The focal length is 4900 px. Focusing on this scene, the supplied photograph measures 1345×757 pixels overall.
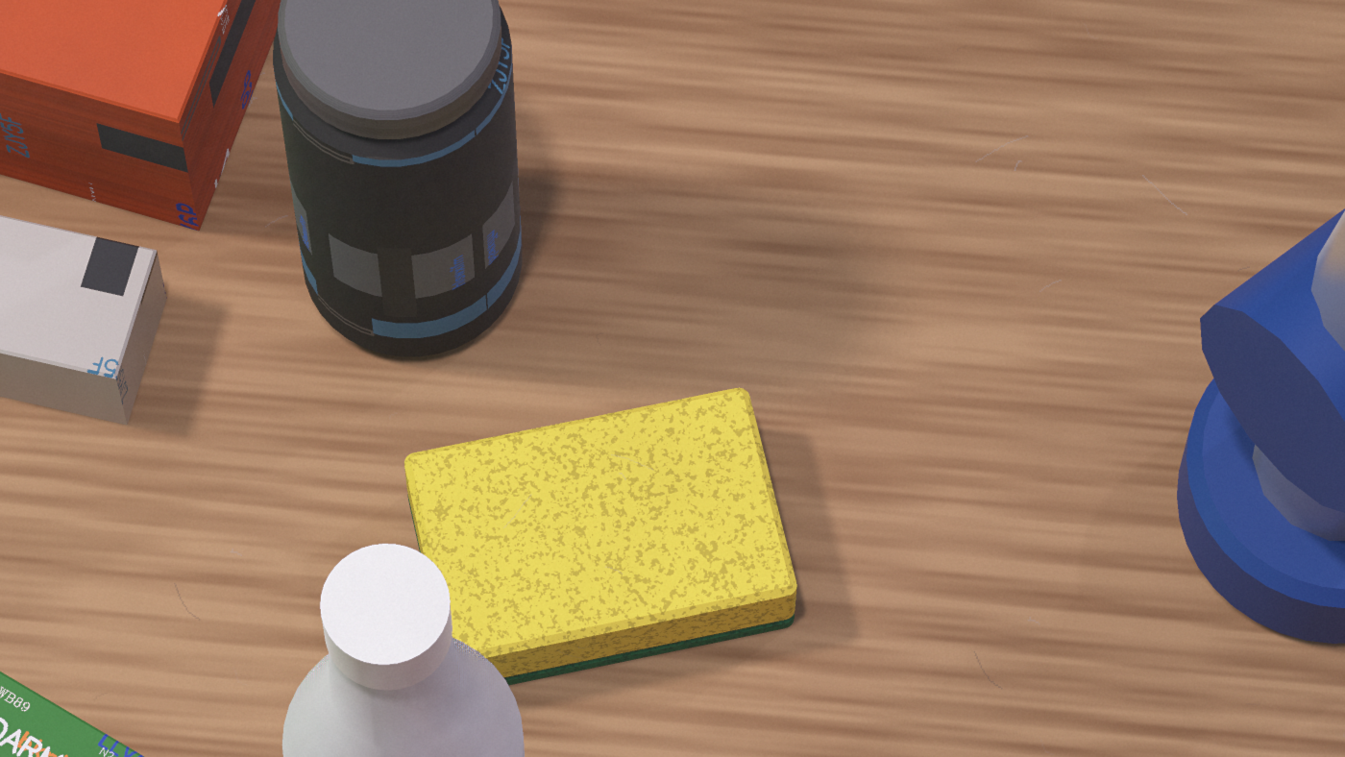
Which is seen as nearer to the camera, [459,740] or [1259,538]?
[459,740]

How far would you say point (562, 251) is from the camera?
142.7 cm

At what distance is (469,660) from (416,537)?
7.61 inches

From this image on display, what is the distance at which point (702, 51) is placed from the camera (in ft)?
4.771

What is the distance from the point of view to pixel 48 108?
1382 mm

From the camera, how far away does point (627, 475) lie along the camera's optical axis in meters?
1.368

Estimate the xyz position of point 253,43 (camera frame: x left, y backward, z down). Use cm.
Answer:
(12.2, -142.8, -9.8)

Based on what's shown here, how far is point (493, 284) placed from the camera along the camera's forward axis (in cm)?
138.9

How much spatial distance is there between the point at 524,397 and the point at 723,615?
3.81 inches

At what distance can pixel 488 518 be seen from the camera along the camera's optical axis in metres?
1.362

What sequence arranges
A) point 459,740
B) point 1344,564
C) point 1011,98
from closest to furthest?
point 459,740, point 1344,564, point 1011,98

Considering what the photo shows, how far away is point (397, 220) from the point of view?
132.5cm

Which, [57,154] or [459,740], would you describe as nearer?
[459,740]

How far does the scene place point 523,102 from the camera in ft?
4.747

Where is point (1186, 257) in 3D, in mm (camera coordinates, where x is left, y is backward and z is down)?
(-150, -1427, -35)

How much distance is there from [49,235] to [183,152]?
0.046 meters

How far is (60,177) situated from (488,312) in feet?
0.438
